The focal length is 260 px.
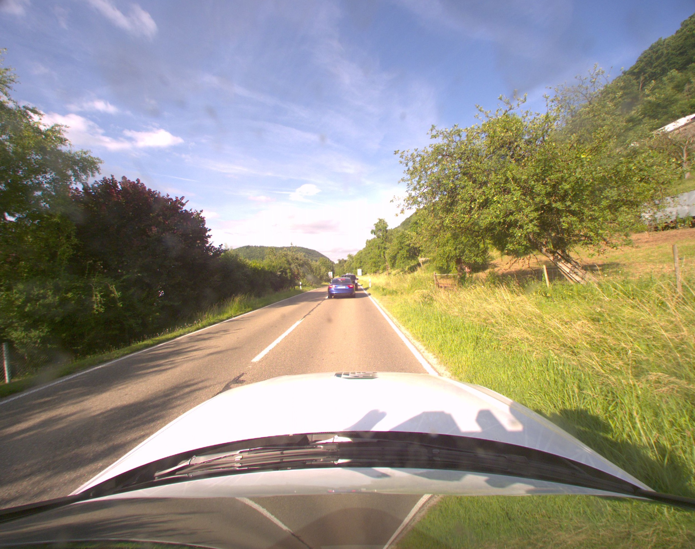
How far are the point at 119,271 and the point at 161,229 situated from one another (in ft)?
7.91

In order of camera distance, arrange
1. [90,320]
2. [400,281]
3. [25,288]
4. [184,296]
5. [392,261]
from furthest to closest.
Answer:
[392,261]
[400,281]
[184,296]
[90,320]
[25,288]

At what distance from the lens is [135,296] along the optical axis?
11860 mm

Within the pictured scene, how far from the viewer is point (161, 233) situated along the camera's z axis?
12.2 meters

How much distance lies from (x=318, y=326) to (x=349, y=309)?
3.81 metres

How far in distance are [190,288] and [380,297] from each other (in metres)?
10.6

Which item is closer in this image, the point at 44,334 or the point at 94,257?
the point at 44,334

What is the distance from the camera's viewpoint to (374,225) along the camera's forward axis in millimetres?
43080

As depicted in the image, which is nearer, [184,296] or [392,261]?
[184,296]

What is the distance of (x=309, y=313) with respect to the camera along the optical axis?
1062 cm

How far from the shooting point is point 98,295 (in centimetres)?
911

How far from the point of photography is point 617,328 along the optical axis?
145 inches

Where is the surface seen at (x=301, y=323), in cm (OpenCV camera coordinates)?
(-164, 160, 834)

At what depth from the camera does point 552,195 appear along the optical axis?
7.34 m

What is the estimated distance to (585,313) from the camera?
5175 mm

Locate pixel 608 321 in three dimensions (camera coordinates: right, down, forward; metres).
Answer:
(4.25, 0.79, 4.31)

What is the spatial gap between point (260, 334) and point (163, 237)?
8681 mm

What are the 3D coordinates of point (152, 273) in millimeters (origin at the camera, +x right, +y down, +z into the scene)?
(-9429, 15, 12239)

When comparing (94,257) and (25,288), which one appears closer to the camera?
(25,288)

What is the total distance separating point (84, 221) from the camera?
10316 millimetres

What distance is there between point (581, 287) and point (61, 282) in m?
15.4

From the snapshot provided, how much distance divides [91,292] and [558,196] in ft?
49.7

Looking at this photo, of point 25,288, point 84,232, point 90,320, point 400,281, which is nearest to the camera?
point 25,288
